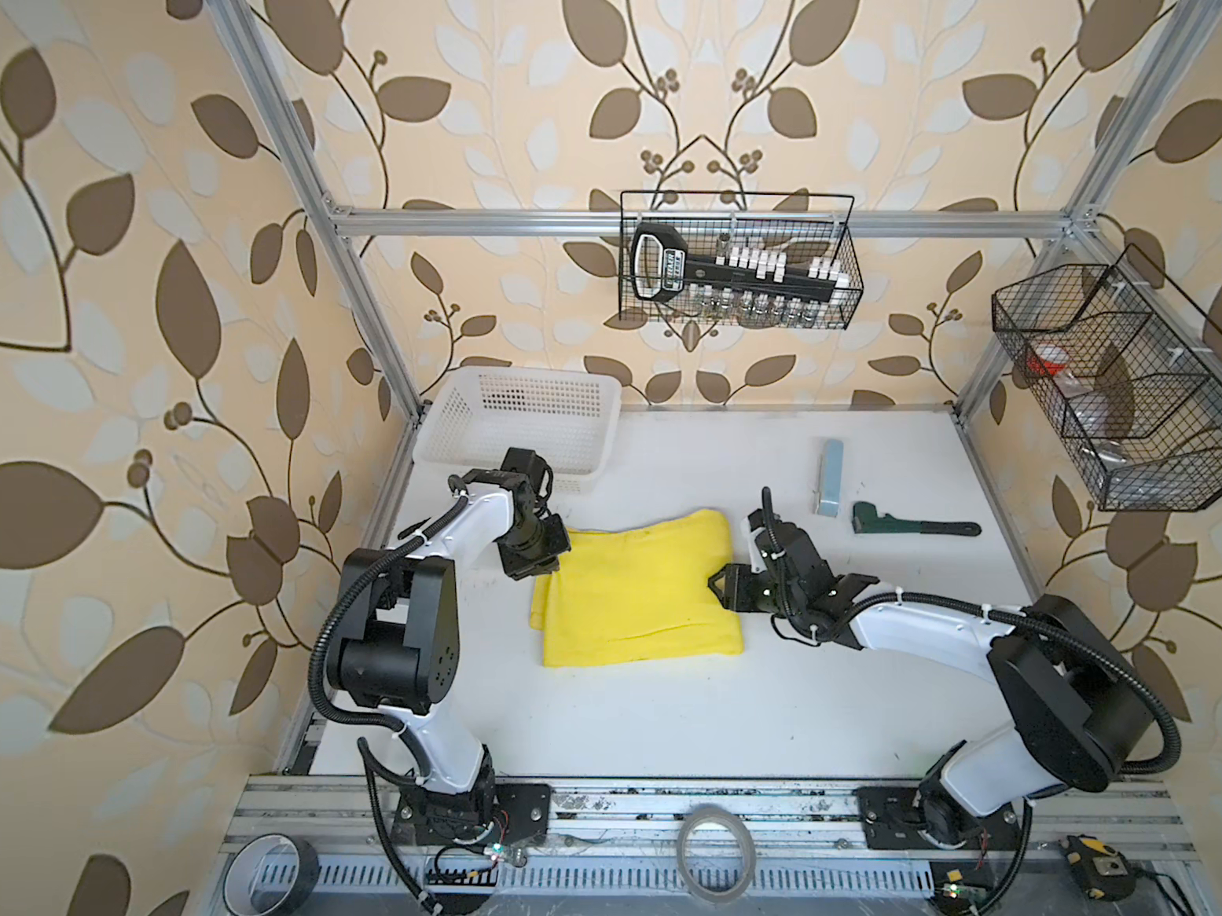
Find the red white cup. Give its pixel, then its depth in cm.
(1051, 359), 82.2 cm
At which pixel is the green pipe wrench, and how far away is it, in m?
(867, 518), 1.045 m
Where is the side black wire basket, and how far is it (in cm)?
(1121, 371), 81.3 cm
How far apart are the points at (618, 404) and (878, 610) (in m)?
0.635
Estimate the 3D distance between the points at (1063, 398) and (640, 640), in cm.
65.6
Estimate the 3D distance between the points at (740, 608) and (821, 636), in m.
0.159
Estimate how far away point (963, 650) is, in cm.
51.7
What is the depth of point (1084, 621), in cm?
48.2
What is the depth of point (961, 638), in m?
0.522
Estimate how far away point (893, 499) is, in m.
1.067
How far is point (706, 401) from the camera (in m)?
1.260
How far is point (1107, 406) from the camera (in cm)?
80.1
